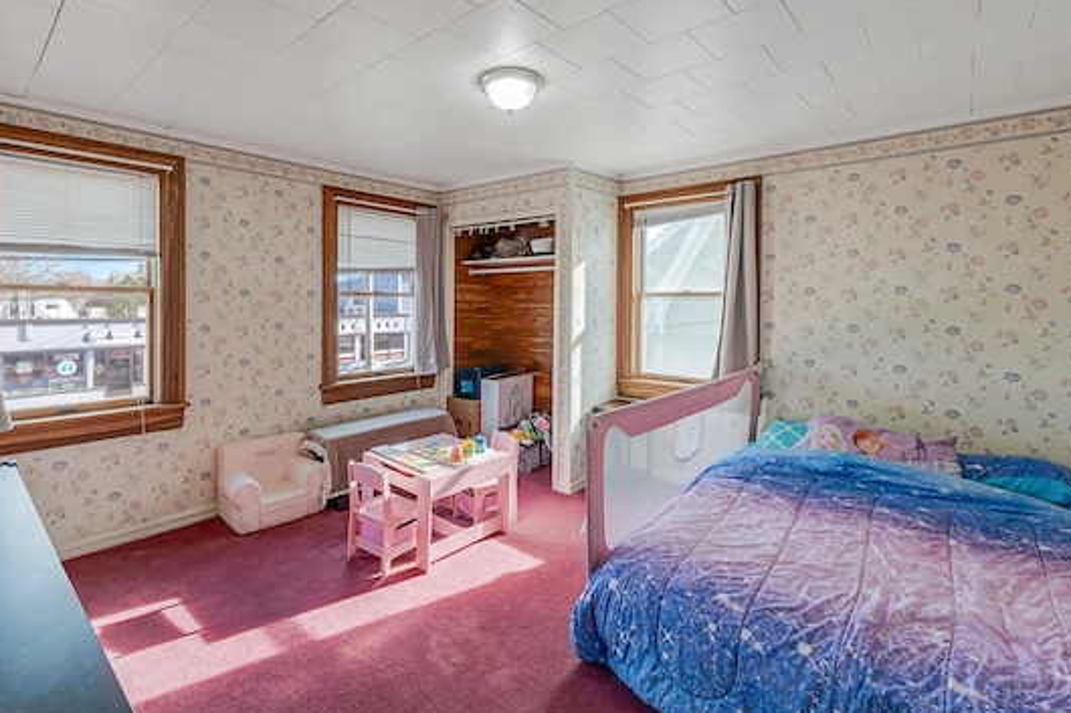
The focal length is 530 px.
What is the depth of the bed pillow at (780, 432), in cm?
331.2
